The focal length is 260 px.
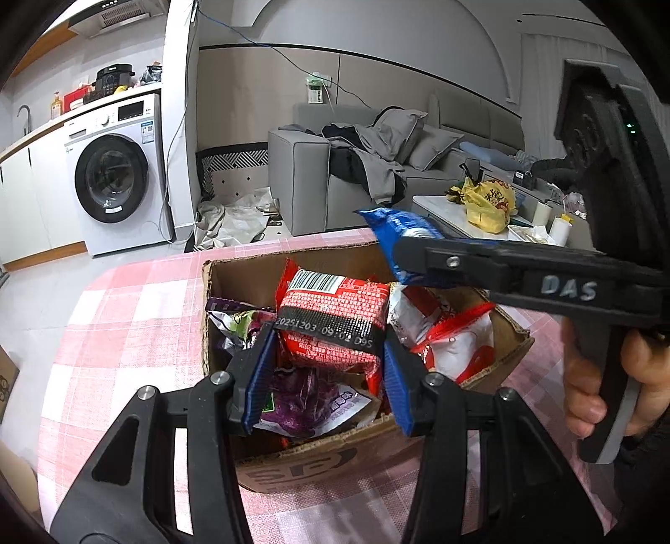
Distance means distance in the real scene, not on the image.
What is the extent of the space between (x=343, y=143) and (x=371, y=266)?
4.820 ft

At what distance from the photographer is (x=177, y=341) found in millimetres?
291

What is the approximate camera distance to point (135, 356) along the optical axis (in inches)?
10.02

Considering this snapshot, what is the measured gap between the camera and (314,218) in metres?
1.491

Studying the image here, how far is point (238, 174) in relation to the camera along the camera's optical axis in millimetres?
2093

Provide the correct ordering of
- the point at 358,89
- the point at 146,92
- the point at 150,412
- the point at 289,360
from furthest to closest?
the point at 358,89, the point at 146,92, the point at 289,360, the point at 150,412

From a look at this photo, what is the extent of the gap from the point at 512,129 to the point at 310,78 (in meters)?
3.447

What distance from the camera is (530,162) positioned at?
8.128 feet

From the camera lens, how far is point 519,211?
1.282 metres

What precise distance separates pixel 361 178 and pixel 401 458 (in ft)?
4.597

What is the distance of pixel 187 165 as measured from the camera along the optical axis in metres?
1.343

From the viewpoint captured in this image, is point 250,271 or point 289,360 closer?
point 289,360

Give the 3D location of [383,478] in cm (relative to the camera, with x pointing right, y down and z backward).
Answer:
(5.1, 20.3, -17.2)

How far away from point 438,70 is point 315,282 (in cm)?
329.5

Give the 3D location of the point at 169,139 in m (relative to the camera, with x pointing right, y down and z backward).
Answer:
(-0.955, -0.727, -1.201)

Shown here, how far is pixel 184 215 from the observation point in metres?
1.500

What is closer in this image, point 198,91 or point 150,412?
point 150,412
